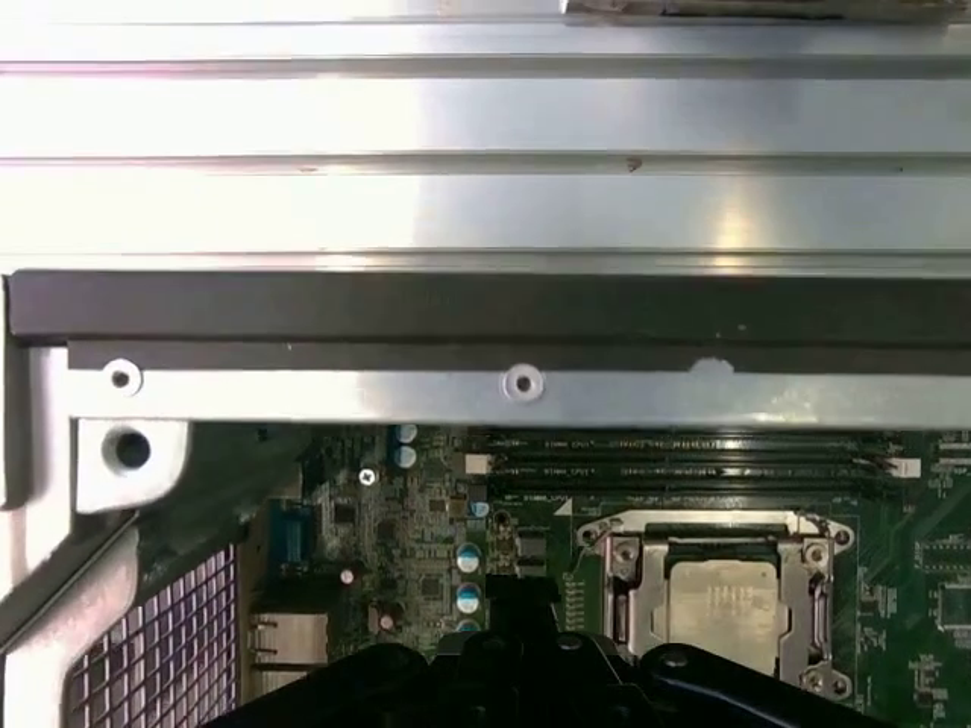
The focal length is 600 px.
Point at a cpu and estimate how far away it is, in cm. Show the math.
Position in the image: (725, 601)
Edges: (667, 585), (785, 624)
Span in the image = √((785 - 667)² + (624 - 585)²) = 124 px
Actual span ≈ 4.7 cm
Distance = focal length · actual span / span in the image = 600 · 4.7 / 124 = 22.7 cm
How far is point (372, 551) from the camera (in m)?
0.228
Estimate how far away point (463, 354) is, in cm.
7.4
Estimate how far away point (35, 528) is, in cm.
7.7
